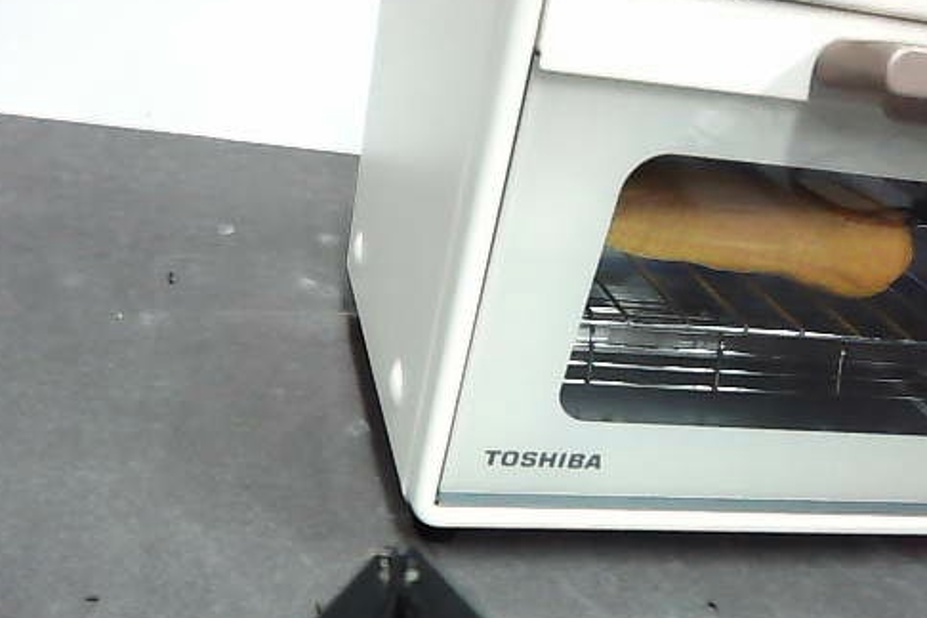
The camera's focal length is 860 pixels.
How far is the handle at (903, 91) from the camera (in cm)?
21.5
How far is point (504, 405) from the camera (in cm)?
27.4
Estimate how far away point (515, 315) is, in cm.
25.5
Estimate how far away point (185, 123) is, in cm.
71.5
